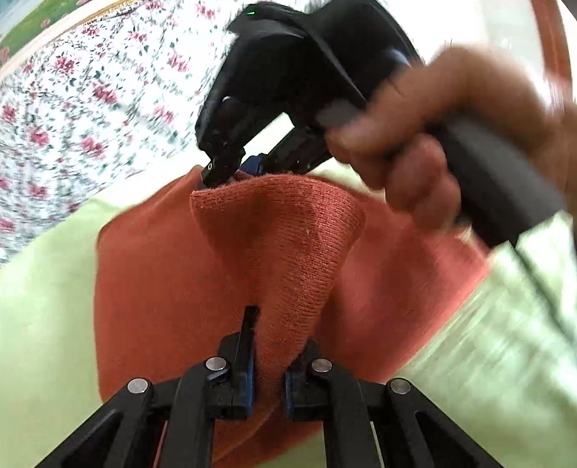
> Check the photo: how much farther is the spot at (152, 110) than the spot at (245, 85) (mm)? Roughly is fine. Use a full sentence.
The spot at (152, 110) sits deeper in the scene than the spot at (245, 85), by 304 mm.
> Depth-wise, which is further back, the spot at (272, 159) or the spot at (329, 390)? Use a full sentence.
Between the spot at (272, 159) and the spot at (329, 390), the object deeper in the scene is the spot at (272, 159).
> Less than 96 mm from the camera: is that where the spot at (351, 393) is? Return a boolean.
True
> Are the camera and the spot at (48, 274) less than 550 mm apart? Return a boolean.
True
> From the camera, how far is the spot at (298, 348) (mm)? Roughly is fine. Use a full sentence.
As far as I can tell, the spot at (298, 348) is 86 mm from the camera.
